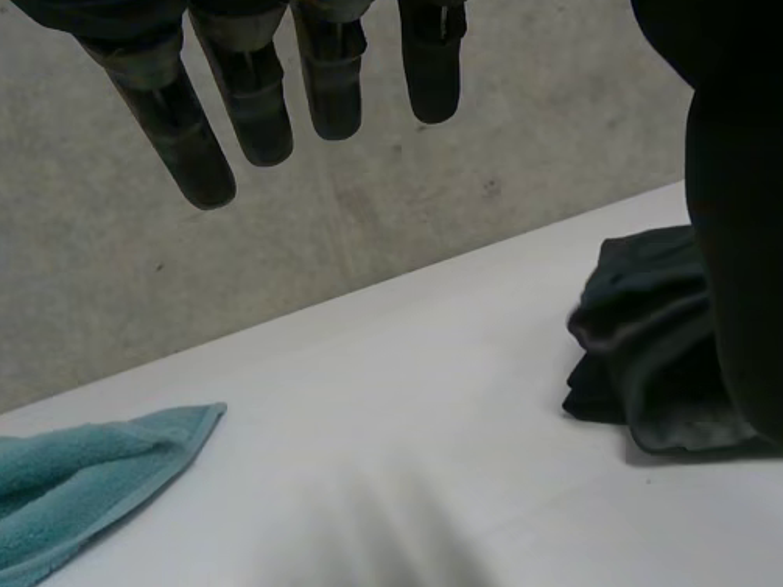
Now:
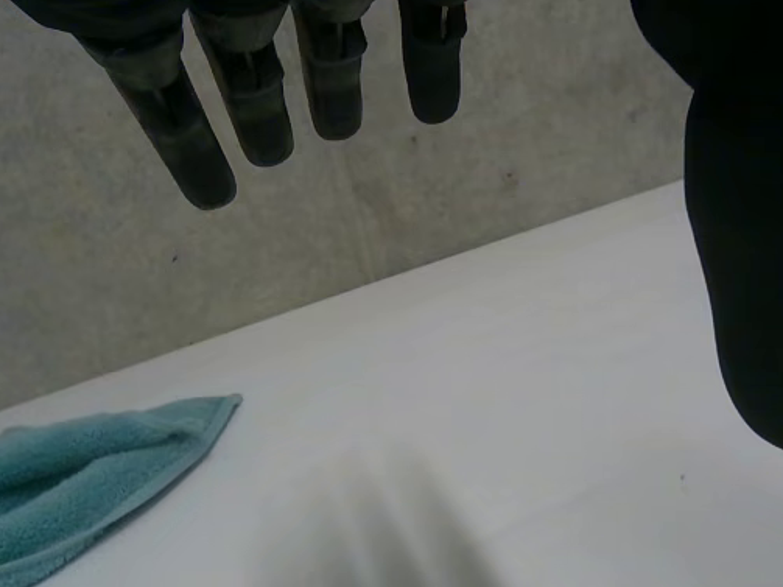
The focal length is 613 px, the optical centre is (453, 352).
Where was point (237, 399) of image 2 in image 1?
[221, 408]
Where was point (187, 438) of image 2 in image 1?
[171, 447]
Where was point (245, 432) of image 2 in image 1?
[229, 440]
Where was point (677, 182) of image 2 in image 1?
[663, 187]
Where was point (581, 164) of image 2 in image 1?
[562, 172]
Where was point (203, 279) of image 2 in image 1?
[188, 287]
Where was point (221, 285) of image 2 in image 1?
[206, 293]
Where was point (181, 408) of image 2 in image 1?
[165, 418]
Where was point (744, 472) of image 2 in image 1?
[708, 478]
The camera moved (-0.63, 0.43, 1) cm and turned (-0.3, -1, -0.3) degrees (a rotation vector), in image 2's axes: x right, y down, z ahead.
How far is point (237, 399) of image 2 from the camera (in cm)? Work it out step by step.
In image 1: (221, 408)
Lens distortion: small
Corrected for the turn = (221, 408) rotated by (0.3, 1, 0.3) degrees = (233, 403)
Parallax in x = 233 − 237 = -4 px, too small to triangulate
Estimated depth ≈ 47.0 cm
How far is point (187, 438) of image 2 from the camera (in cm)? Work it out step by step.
In image 1: (171, 447)
Lens distortion: small
Corrected for the turn = (171, 447) rotated by (0.3, 1, 0.3) degrees = (184, 442)
Parallax in y = 442 − 438 = 4 px, too small to triangulate
Estimated depth ≈ 38.5 cm
